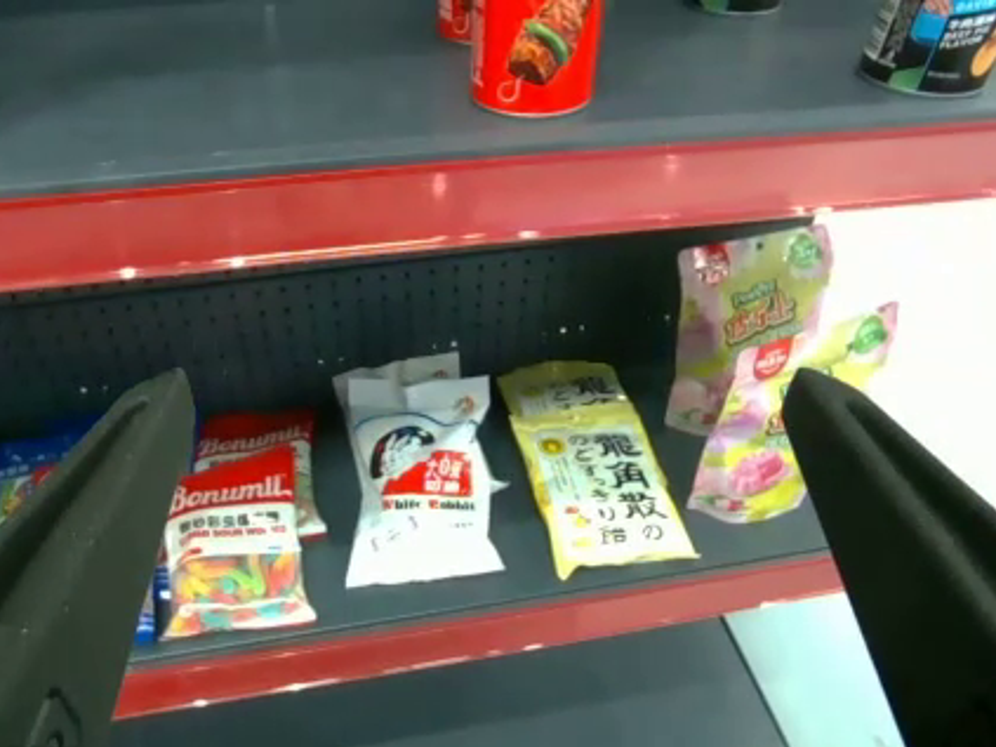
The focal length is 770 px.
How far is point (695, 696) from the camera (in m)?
1.118
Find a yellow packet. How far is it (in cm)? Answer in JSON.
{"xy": [606, 505], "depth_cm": 75.9}
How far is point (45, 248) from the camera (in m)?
0.354
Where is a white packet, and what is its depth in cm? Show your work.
Pixel: (413, 422)
Edges: (414, 384), (425, 579)
Apparent span = sqrt((425 - 414)**2 + (579 - 384)**2) = 195 px
Actual span ~ 19.8 cm
Depth = focal length * actual span / apparent span = 770 * 19.8 / 195 = 78.2 cm
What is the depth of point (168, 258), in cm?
35.9
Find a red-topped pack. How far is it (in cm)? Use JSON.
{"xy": [241, 434], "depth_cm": 82.2}
